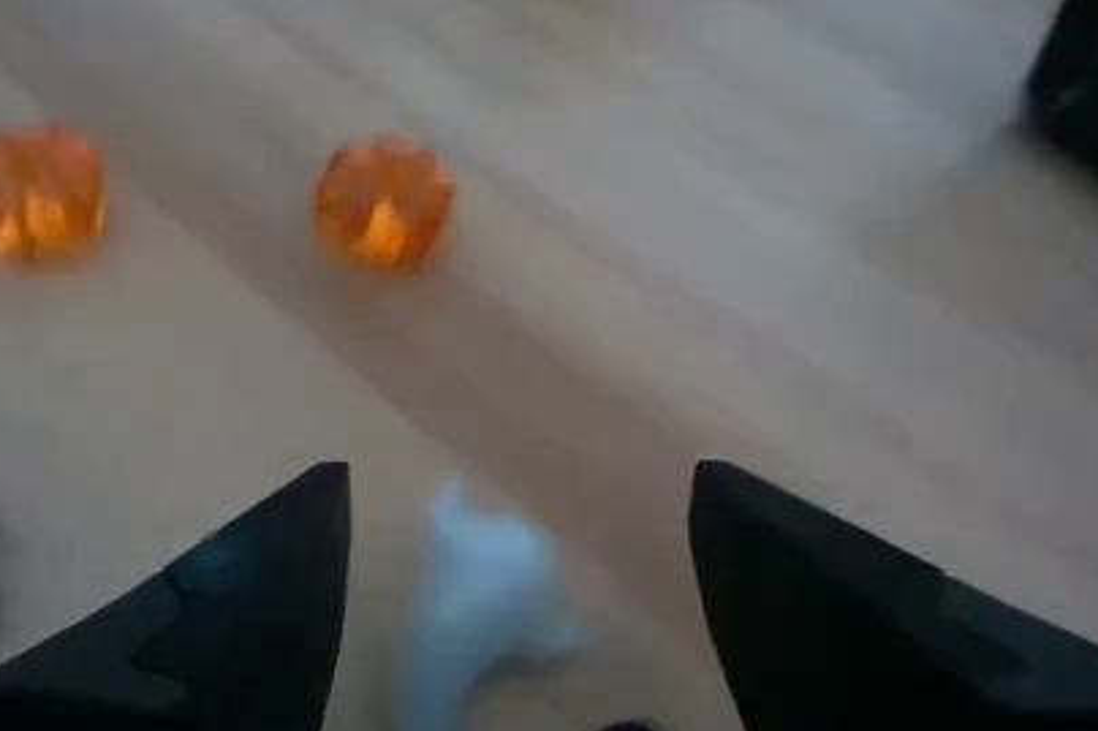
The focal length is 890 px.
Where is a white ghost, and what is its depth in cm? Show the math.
Location: (493, 618)
Opposite edges: (410, 631), (557, 658)
Size in pixels = √((557 − 410)² + (658 − 631)²) = 149 px
True size ≈ 1.9 cm
Distance from the camera = focal length × true size ÷ size in pixels = 890 × 1.9 ÷ 149 = 11.3 cm
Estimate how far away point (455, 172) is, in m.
0.16
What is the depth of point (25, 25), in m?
0.17
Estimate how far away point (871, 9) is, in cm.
21.2
